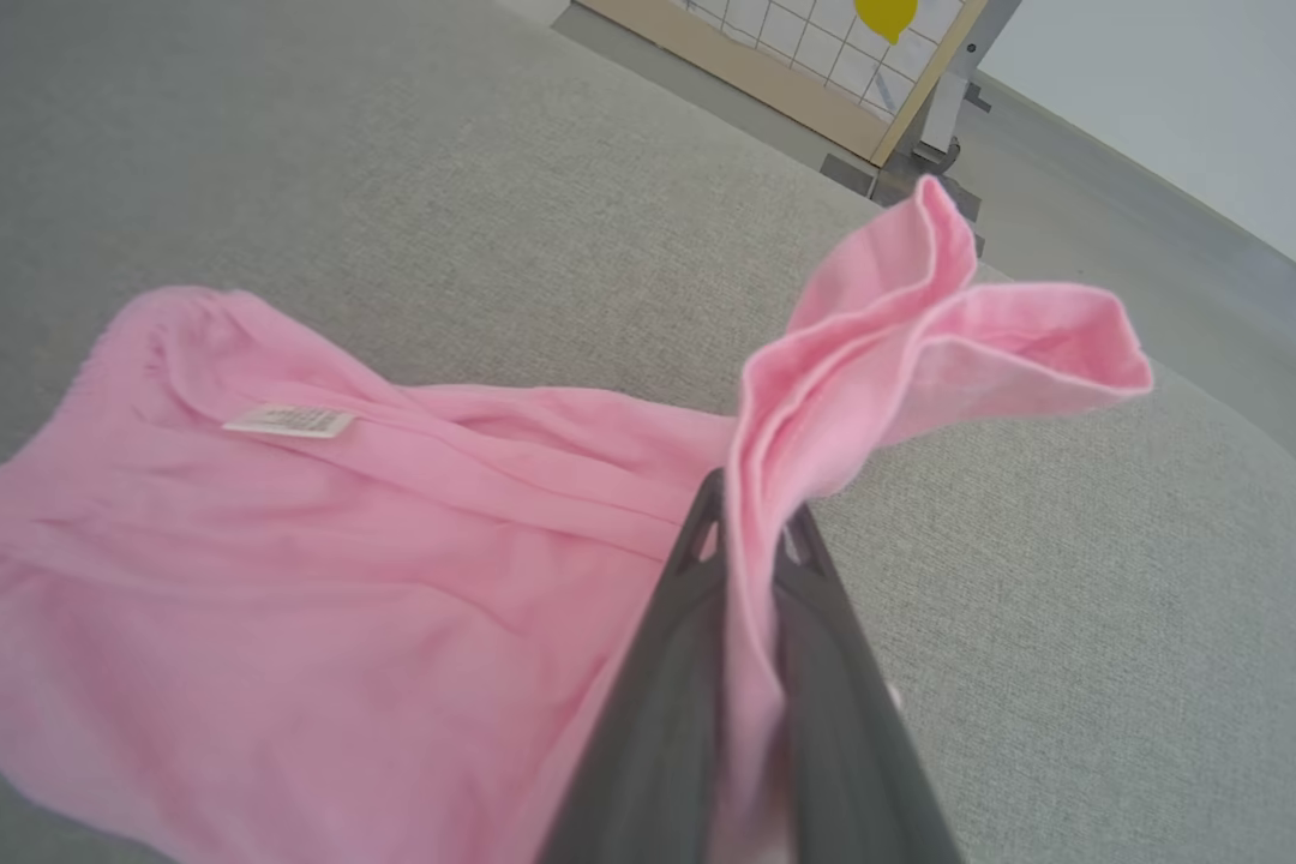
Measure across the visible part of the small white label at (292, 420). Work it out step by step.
True size ≈ 3.0 cm
Edge pixels: (240, 416), (347, 425)
Size in the image = sqrt((347 - 240)^2 + (425 - 416)^2) = 107 px
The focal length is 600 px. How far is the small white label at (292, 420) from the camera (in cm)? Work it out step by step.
Distance from the camera = focal length * true size / size in the image = 600 * 3.0 / 107 = 16.8 cm
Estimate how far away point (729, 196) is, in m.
0.29
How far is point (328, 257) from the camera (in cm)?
22.3
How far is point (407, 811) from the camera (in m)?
0.15
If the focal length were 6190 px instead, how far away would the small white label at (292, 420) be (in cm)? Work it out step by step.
Distance from the camera = focal length * true size / size in the image = 6190 * 3.0 / 107 = 173.6 cm
